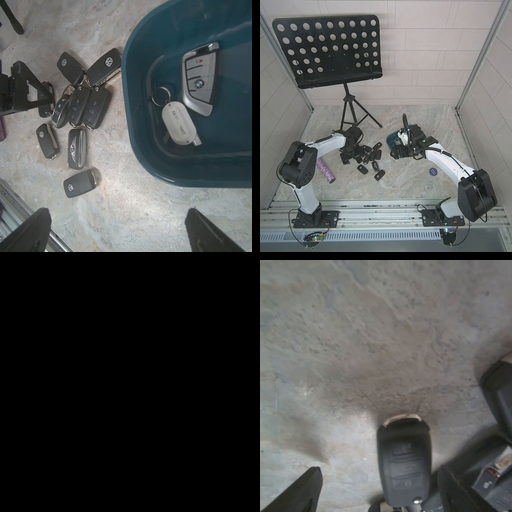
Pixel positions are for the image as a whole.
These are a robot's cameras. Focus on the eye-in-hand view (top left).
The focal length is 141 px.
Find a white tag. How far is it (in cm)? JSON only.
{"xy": [178, 122], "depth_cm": 18.0}
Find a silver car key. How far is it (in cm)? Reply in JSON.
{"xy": [199, 78], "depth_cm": 17.0}
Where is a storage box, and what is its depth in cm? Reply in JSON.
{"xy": [248, 165], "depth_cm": 14.7}
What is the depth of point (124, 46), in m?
0.23
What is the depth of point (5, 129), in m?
0.38
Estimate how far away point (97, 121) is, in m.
0.24
